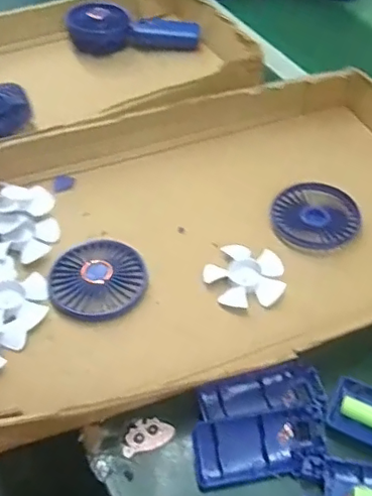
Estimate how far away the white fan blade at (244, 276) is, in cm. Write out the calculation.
Opposite edges: (202, 273), (283, 273)
Actual span: about 7.4 cm
Span in the image = 283 - 202 = 81 px
Focal length: about 570 px
Distance from the camera = focal length * actual span / span in the image = 570 * 7.4 / 81 = 52.1 cm
